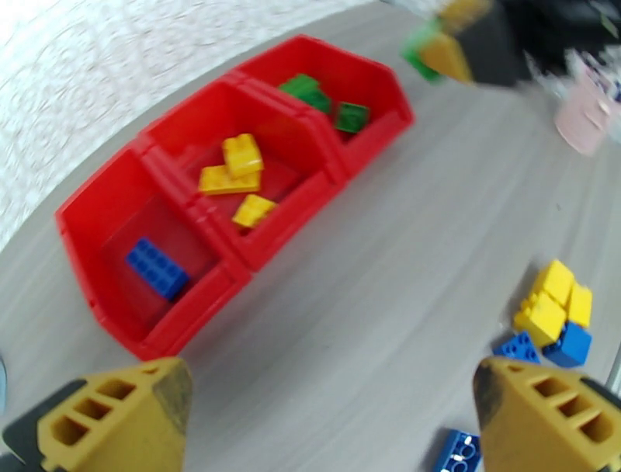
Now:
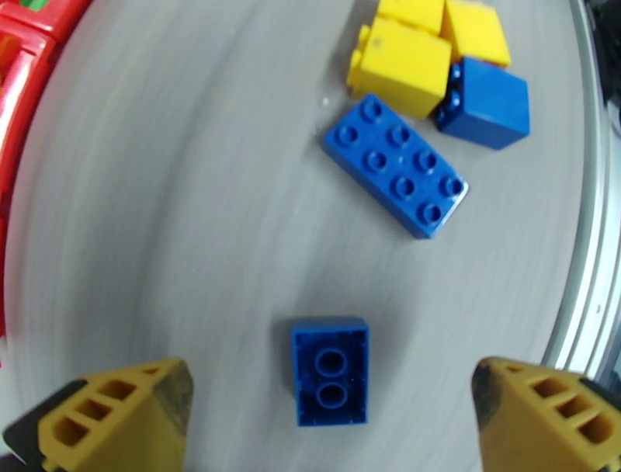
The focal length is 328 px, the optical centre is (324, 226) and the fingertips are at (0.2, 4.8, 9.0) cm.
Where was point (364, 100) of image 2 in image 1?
[522, 333]
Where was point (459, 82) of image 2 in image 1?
[563, 334]
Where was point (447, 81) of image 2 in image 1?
[559, 333]
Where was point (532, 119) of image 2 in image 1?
[587, 357]
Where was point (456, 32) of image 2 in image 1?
[571, 306]
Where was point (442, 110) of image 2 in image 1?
[549, 346]
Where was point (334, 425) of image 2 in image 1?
out of view
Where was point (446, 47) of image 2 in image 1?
[563, 314]
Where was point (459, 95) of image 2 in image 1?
[561, 340]
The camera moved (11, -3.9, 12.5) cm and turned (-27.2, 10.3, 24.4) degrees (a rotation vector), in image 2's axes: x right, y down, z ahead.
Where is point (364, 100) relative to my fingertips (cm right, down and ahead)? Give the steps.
Same point in image 1: (522, 333)
Lens distortion: too large to triangulate
Depth by eye ≈ 13.4 cm
Right of the camera ≈ 1.7 cm
Down from the camera ≈ -5.5 cm
Offset = (right, down, depth) - fingertips = (1.7, -5.5, 13.4) - (0.2, 4.8, 9.0) = (1.5, -10.3, 4.4) cm
If I closed now, would that point be between the fingertips? no
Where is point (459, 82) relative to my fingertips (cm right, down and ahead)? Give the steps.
Same point in image 1: (563, 334)
Lens distortion: too large to triangulate
Depth by eye ≈ 12.8 cm
Right of the camera ≈ 6.2 cm
Down from the camera ≈ -6.6 cm
Offset = (right, down, depth) - fingertips = (6.2, -6.6, 12.8) - (0.2, 4.8, 9.0) = (6.0, -11.4, 3.8) cm
If I closed now, would that point be between the fingertips? no
